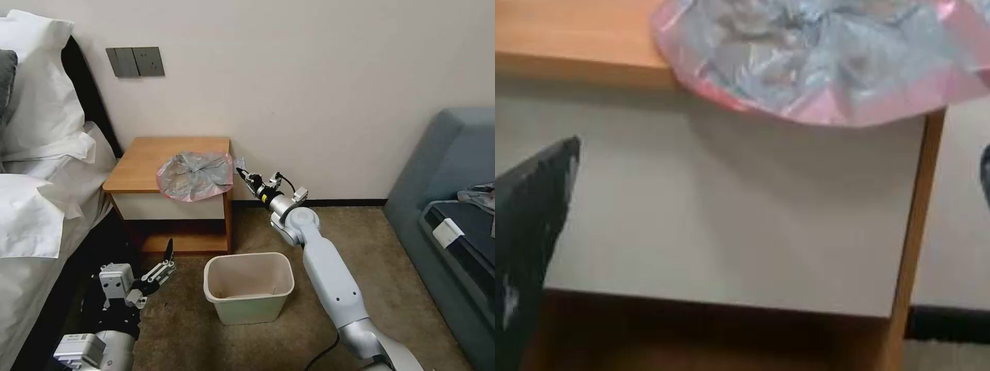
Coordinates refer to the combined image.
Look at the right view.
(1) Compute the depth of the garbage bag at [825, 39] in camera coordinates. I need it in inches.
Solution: About 14.7 inches
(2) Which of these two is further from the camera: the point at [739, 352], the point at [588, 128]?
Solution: The point at [739, 352]
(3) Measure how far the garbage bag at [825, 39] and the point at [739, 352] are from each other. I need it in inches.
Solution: About 16.4 inches
